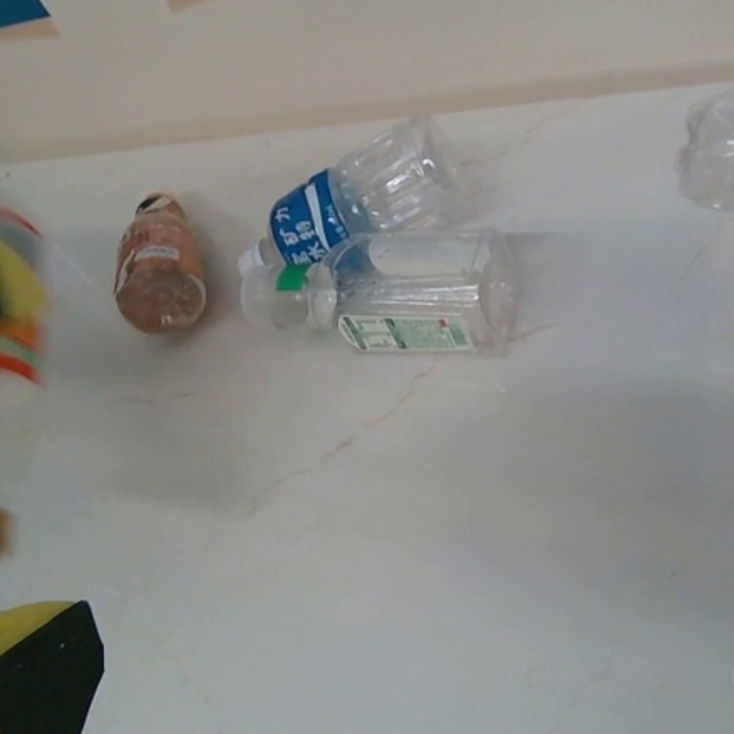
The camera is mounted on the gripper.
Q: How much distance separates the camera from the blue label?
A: 15.9 inches.
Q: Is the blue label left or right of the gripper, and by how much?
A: Left: 2.7 inches.
